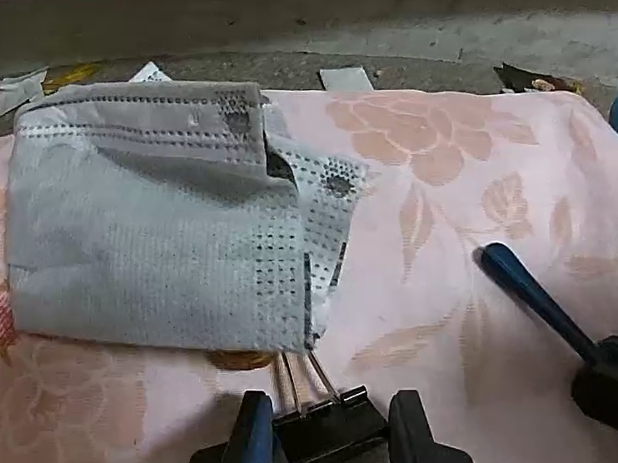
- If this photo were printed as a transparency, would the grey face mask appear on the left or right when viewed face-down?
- right
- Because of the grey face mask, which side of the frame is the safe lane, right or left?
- right
